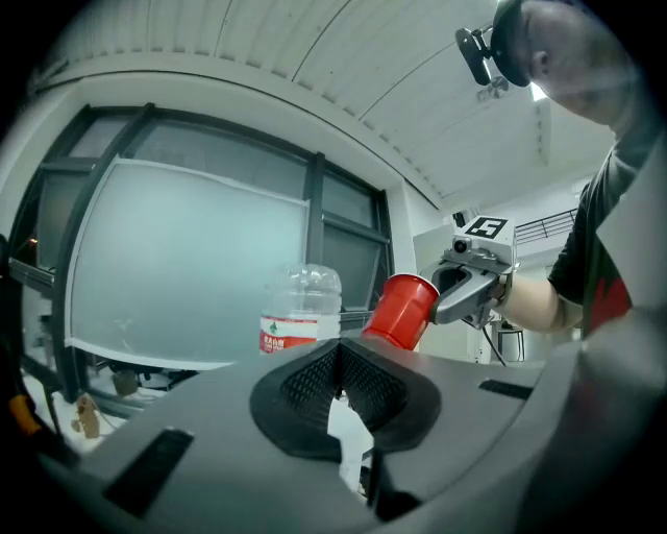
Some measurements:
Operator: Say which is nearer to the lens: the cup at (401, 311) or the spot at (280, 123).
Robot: Pretty sure it's the cup at (401, 311).
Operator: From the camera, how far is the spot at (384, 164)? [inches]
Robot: It's roughly 58 inches from the lens.
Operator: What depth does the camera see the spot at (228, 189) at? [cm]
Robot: 90 centimeters.
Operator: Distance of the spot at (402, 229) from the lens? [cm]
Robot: I'd say 156 centimeters.
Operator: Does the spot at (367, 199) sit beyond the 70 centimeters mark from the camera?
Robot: yes
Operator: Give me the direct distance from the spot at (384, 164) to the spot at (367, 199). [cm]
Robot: Estimated: 46 centimeters.
